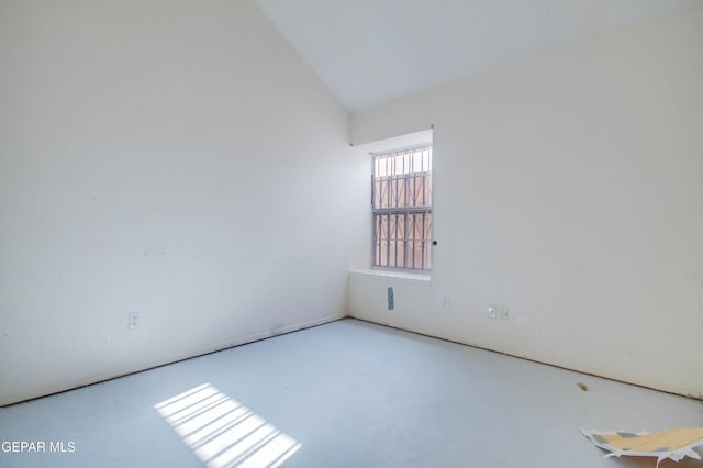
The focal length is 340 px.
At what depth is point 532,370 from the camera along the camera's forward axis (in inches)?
103

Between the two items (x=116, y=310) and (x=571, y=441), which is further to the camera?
(x=116, y=310)

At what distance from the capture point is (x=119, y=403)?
205 centimetres

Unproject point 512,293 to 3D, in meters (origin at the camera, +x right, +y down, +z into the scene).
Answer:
(1.40, 0.52, 2.95)

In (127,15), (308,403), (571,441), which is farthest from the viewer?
(127,15)

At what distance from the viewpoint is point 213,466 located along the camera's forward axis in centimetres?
152

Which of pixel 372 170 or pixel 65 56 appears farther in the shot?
pixel 372 170

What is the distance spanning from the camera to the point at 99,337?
2.34m

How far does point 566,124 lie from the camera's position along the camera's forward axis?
2.67 m

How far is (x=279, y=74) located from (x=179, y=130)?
4.14 ft

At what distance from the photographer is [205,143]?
114 inches

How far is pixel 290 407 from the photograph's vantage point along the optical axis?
2.03 metres

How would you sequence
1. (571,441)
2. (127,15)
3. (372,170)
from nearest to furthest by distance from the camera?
(571,441)
(127,15)
(372,170)

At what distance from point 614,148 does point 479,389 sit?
1985 mm

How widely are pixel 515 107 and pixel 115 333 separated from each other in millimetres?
3613

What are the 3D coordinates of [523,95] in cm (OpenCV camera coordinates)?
(146, -118, 289)

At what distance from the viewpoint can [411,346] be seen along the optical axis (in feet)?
10.3

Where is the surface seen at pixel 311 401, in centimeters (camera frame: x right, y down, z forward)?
(-25, 103, 209)

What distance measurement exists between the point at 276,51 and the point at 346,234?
2.12 m

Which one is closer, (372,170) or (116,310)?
(116,310)

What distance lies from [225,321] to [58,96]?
2.03 m

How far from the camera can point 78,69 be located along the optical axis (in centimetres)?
224

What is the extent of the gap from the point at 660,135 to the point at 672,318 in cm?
124
